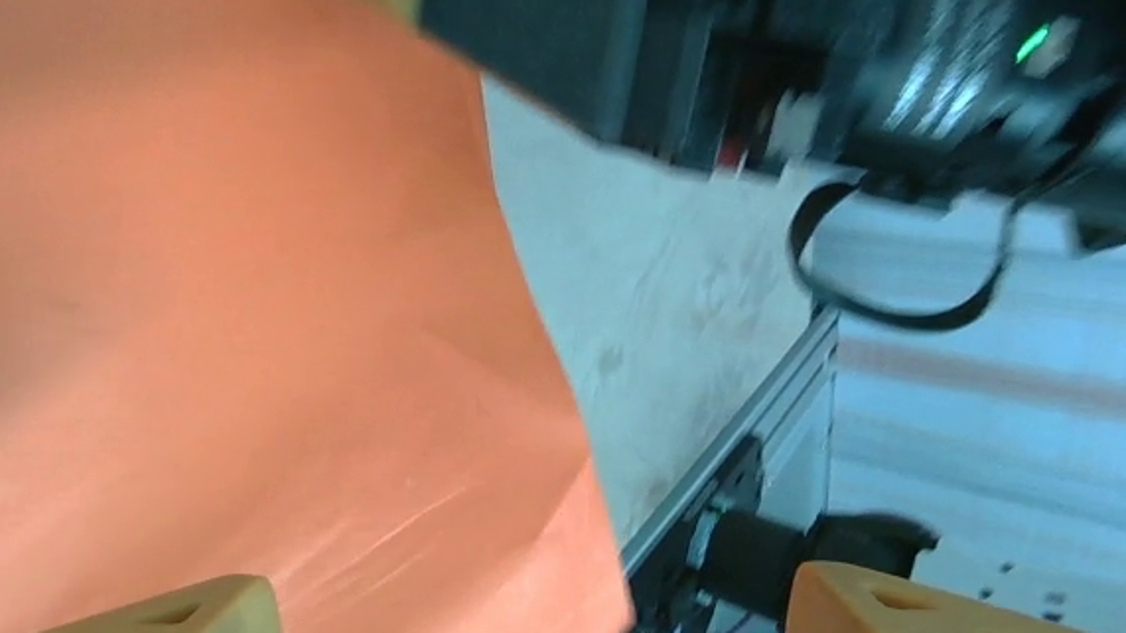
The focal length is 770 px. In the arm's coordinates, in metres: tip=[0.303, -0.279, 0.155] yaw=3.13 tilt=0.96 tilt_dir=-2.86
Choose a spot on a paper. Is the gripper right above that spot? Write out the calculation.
Paper: at (196, 304)
Where the gripper would land: (192, 456)
Offset right in the picture ≈ 0.004 m
Offset up in the picture ≈ 0.027 m
Picture right, in the arm's axes = (cos(yaw), sin(yaw)) = (cos(3.13), sin(3.13)) = (-1.000, 0.012)
Picture up, in the arm's axes = (-sin(yaw), cos(yaw)) = (-0.012, -1.000)
Move = offset right · picture right + offset up · picture up = 0.004 · (-1.000, 0.012) + 0.027 · (-0.012, -1.000) = (-0.004, -0.027) m
New position = tip + move = (0.303, -0.279) + (-0.004, -0.027) = (0.299, -0.306) m
Length of the move = √((-0.004)² + (-0.027)²) = 0.027 m
Lined up (within 0.02 m)? 0.027 ≥ 0.02, so no
